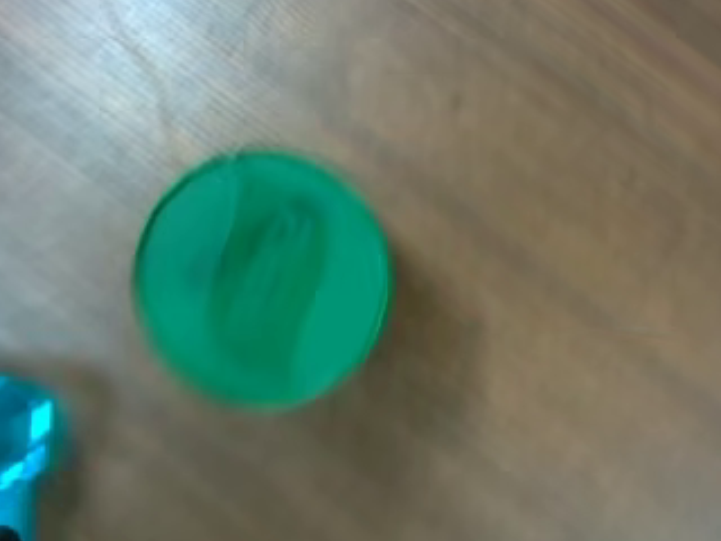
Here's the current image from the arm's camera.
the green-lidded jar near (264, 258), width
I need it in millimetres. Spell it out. sixty-four millimetres
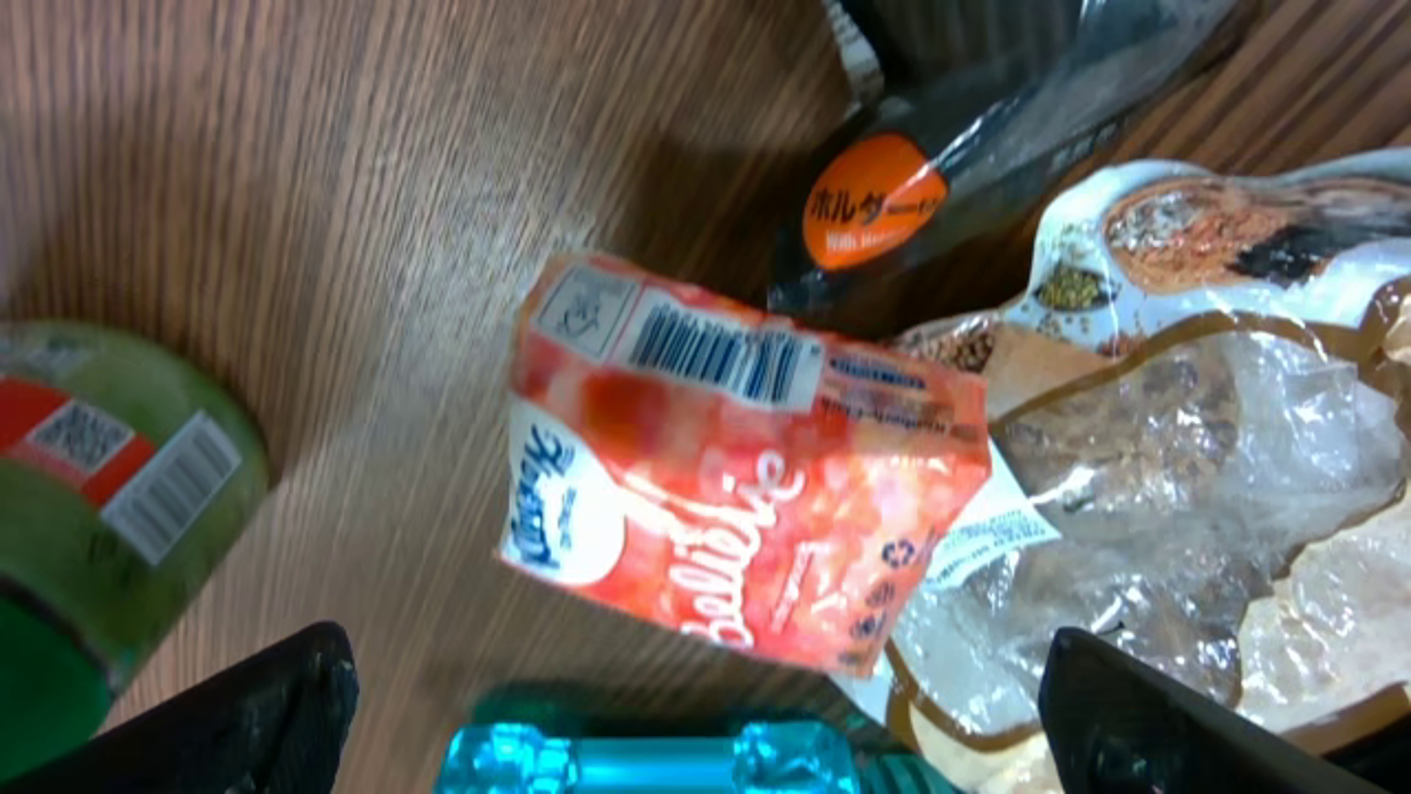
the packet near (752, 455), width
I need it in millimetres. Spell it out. sixty-six millimetres
